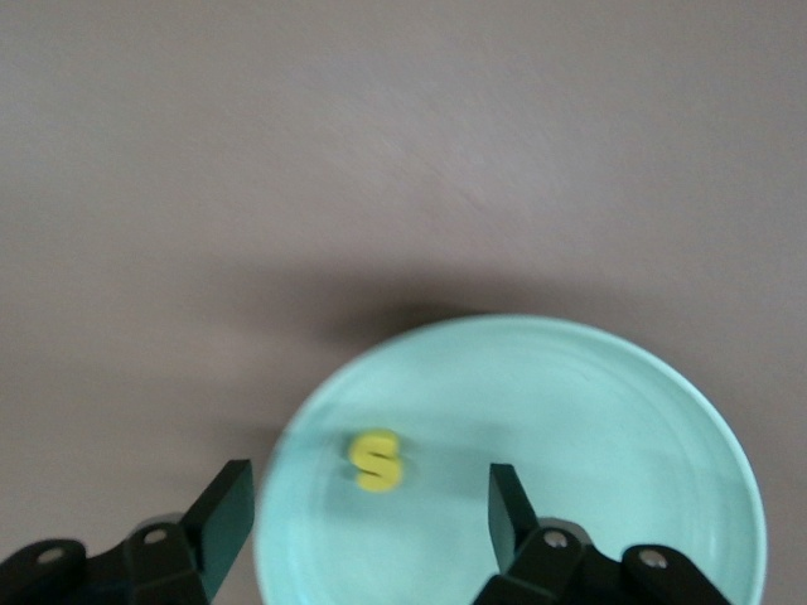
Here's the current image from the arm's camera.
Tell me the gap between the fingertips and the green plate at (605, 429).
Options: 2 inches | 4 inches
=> 4 inches
